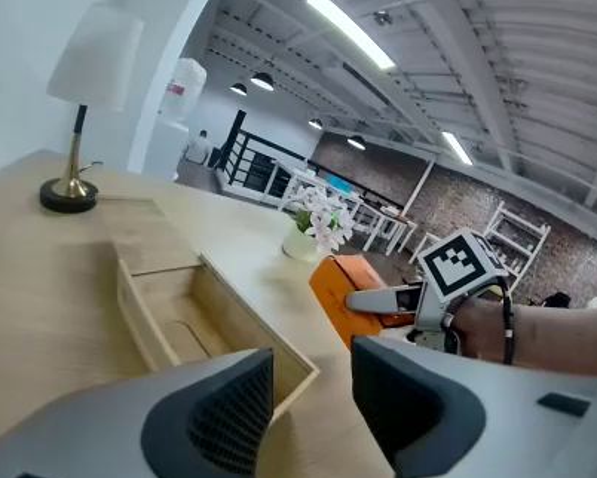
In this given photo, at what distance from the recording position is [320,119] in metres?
5.001

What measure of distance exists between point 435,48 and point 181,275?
130.63 inches

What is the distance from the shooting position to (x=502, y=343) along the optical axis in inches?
6.82

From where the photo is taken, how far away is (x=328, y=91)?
4179 millimetres

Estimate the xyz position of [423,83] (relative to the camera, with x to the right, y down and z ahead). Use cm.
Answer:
(192.0, -241.0, 274.2)

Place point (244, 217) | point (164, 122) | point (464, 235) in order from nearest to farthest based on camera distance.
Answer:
point (464, 235) → point (244, 217) → point (164, 122)

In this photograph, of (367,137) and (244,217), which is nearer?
(244,217)

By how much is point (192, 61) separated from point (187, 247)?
1603mm

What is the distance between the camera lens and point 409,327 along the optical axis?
25.5 centimetres

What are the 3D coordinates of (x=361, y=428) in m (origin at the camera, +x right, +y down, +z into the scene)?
(0.080, 0.249, 0.236)

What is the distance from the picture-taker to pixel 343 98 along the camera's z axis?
426.2cm

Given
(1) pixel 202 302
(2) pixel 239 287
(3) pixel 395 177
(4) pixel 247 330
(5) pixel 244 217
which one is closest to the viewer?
(4) pixel 247 330

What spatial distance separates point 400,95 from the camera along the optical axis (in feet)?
10.707

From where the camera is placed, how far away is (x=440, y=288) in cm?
20.9

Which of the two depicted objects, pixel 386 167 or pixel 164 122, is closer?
pixel 164 122

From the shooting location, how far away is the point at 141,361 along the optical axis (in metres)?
0.202

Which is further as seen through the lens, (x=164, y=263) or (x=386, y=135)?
(x=386, y=135)

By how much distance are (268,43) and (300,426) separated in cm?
527.2

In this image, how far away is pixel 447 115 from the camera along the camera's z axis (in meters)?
3.159

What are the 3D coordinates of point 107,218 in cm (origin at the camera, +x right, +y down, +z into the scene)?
(-28.3, -2.8, 27.7)

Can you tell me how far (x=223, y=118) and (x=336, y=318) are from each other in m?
5.519

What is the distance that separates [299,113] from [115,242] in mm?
5497

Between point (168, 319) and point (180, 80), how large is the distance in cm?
165.3
